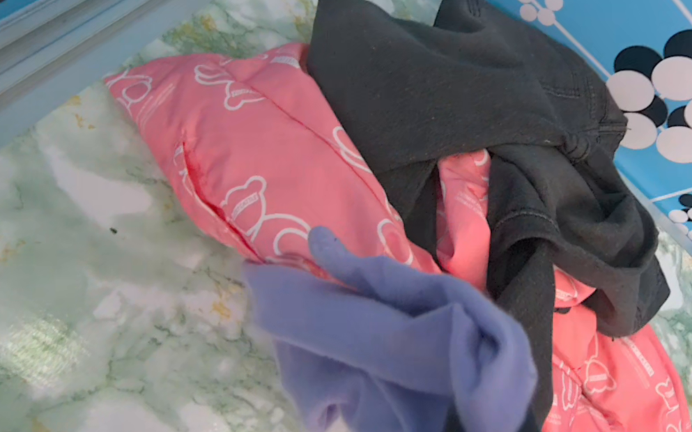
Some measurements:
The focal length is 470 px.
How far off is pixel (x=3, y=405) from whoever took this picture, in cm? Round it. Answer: 33 cm, roughly.
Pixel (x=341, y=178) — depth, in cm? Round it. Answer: Roughly 30 cm from the viewpoint.
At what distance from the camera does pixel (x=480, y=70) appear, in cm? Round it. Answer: I'd estimate 34 cm.
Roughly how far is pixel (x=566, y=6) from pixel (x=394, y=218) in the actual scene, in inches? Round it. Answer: Straight line: 12 in.
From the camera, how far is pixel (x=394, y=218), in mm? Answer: It's about 300 mm away.
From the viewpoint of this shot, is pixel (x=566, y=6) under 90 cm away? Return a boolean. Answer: true
